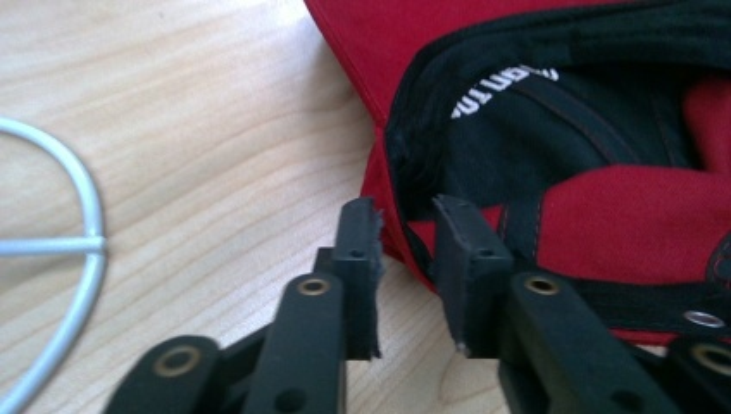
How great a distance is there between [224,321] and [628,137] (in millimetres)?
184

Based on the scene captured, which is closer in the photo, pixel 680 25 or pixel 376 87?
pixel 376 87

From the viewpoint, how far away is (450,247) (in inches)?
3.40

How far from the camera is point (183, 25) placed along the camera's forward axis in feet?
0.624

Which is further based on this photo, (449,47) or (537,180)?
(449,47)

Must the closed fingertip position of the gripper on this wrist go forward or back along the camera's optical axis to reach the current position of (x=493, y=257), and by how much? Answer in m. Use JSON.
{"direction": "back", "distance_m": 0.040}

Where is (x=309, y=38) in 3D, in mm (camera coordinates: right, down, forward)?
(-29, -87, 193)

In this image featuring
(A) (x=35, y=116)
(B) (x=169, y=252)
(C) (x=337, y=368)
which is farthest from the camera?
(A) (x=35, y=116)

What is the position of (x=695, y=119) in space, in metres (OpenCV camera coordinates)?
(0.155, -0.041, 0.175)

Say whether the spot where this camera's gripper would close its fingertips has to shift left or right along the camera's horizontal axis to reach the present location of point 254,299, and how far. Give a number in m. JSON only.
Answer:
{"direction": "left", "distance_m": 0.049}

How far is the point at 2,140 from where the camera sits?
5.94 inches

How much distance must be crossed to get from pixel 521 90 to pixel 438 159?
0.193 ft

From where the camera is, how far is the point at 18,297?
0.410 ft

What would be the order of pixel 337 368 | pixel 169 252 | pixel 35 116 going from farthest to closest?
pixel 35 116 > pixel 169 252 > pixel 337 368

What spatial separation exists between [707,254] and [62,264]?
0.712ft

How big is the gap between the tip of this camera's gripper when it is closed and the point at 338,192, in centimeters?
4.7

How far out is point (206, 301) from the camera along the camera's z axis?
13.0 cm

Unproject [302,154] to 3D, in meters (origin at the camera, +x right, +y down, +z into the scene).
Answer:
(-0.027, -0.023, 0.161)

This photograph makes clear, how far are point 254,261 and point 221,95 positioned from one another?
0.083 meters

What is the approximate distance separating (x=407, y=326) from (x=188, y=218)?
92 mm

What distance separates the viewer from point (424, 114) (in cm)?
14.8

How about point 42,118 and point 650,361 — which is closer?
point 650,361

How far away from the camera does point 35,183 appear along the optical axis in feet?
0.472

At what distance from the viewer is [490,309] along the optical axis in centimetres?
7.6

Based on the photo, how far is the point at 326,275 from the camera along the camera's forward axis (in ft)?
0.242

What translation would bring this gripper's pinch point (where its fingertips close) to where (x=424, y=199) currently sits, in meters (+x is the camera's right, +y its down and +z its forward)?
(0.012, -0.010, 0.023)
